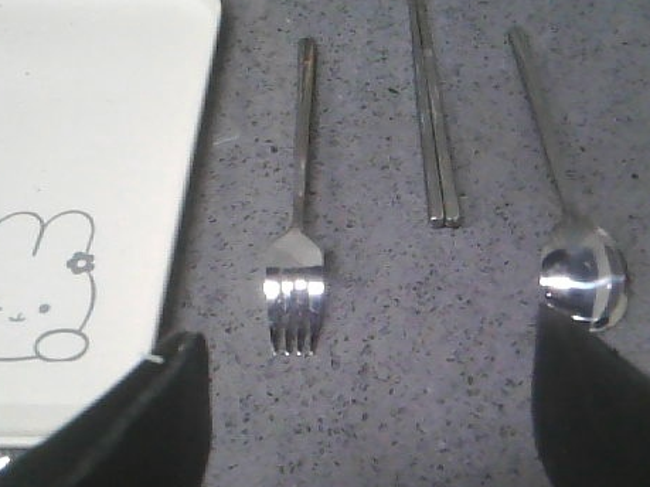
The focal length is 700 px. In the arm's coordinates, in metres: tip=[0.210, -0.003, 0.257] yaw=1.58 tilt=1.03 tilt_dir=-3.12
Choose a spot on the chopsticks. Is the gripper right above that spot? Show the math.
Chopsticks: pixel (431, 119)
Spot straight below the gripper: below the picture
Offset right in the picture ~ 0.025 m
Offset up in the picture ~ 0.198 m
Picture right, in the arm's axes = (cos(yaw), sin(yaw)) = (cos(1.58), sin(1.58)) = (-0.009, 1.000)
Picture up, in the arm's axes = (-sin(yaw), cos(yaw)) = (-1.000, -0.009)
Move = offset right * picture right + offset up * picture up = 0.025 * (-0.009, 1.000) + 0.198 * (-1.000, -0.009) = (-0.198, 0.023) m
Goal = tip + move = (0.210, -0.003) + (-0.198, 0.023) = (0.012, 0.020) m
Distance to move = sqrt((-0.198)**2 + 0.023**2) = 0.199 m
Lined up (within 0.02 m)? 0.199 >= 0.02, so no
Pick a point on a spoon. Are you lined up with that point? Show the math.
Spoon: pixel (572, 248)
Spot straight below the gripper: below the picture
Offset right in the picture ~ 0.081 m
Offset up in the picture ~ 0.120 m
Picture right, in the arm's axes = (cos(yaw), sin(yaw)) = (cos(1.58), sin(1.58)) = (-0.009, 1.000)
Picture up, in the arm's axes = (-sin(yaw), cos(yaw)) = (-1.000, -0.009)
Move = offset right * picture right + offset up * picture up = 0.081 * (-0.009, 1.000) + 0.120 * (-1.000, -0.009) = (-0.121, 0.080) m
Goal = tip + move = (0.210, -0.003) + (-0.121, 0.080) = (0.089, 0.077) m
Distance to move = sqrt((-0.121)**2 + 0.080**2) = 0.145 m
Lined up (within 0.02 m)? 0.145 >= 0.02, so no
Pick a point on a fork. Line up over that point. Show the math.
Fork: pixel (299, 205)
Spot straight below the gripper: below the picture
Offset right in the picture ~ -0.039 m
Offset up in the picture ~ 0.143 m
Picture right, in the arm's axes = (cos(yaw), sin(yaw)) = (cos(1.58), sin(1.58)) = (-0.009, 1.000)
Picture up, in the arm's axes = (-sin(yaw), cos(yaw)) = (-1.000, -0.009)
Move = offset right * picture right + offset up * picture up = -0.039 * (-0.009, 1.000) + 0.143 * (-1.000, -0.009) = (-0.143, -0.040) m
Goal = tip + move = (0.210, -0.003) + (-0.143, -0.040) = (0.067, -0.043) m
Distance to move = sqrt((-0.143)**2 + (-0.040)**2) = 0.148 m
Lined up already (within 0.02 m)? 0.148 >= 0.02, so no
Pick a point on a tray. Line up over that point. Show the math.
Tray: pixel (57, 119)
Spot straight below the gripper: below the picture
Offset right in the picture ~ -0.161 m
Offset up in the picture ~ 0.197 m
Picture right, in the arm's axes = (cos(yaw), sin(yaw)) = (cos(1.58), sin(1.58)) = (-0.009, 1.000)
Picture up, in the arm's axes = (-sin(yaw), cos(yaw)) = (-1.000, -0.009)
Move = offset right * picture right + offset up * picture up = -0.161 * (-0.009, 1.000) + 0.197 * (-1.000, -0.009) = (-0.196, -0.163) m
Goal = tip + move = (0.210, -0.003) + (-0.196, -0.163) = (0.014, -0.166) m
Distance to move = sqrt((-0.196)**2 + (-0.163)**2) = 0.255 m
Lined up already (within 0.02 m)? 0.255 >= 0.02, so no
